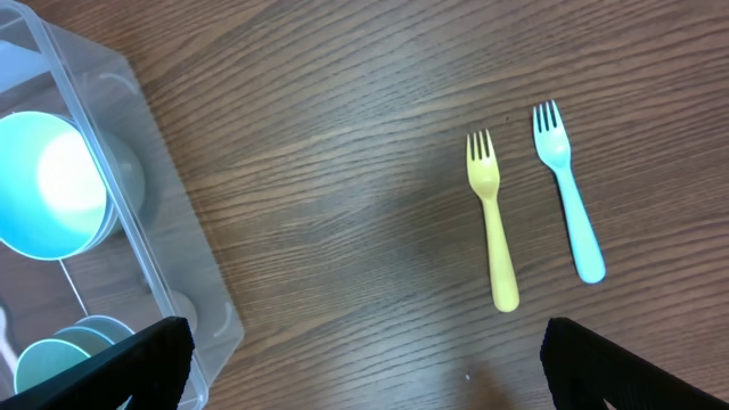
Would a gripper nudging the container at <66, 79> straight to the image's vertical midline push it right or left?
Right.
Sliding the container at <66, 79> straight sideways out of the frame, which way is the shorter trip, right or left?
Left.
